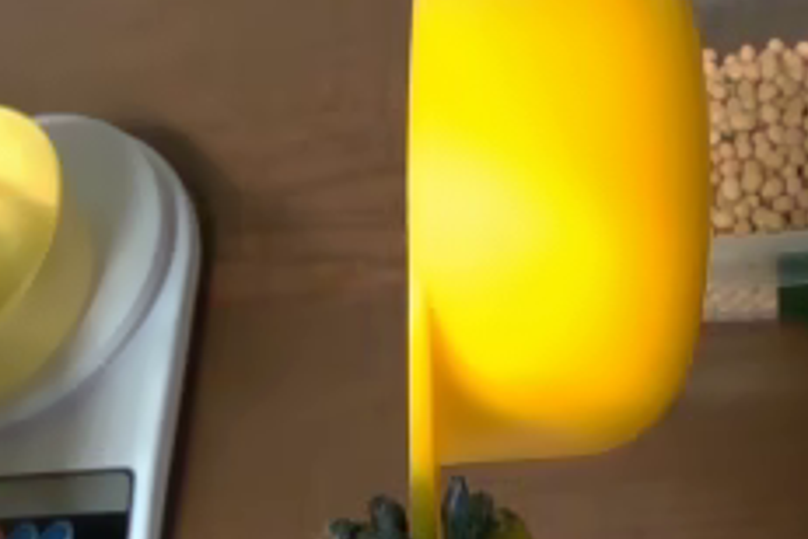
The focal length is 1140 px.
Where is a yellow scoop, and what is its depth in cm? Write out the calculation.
Location: (557, 117)
Endpoints: (410, 241), (708, 241)
Span in pixels = 708 - 410 = 298 px
Physical span ≈ 2.7 cm
Depth = focal length * physical span / span in pixels = 1140 * 2.7 / 298 = 10.3 cm
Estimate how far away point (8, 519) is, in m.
0.398
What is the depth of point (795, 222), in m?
0.340
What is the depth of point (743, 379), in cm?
37.2
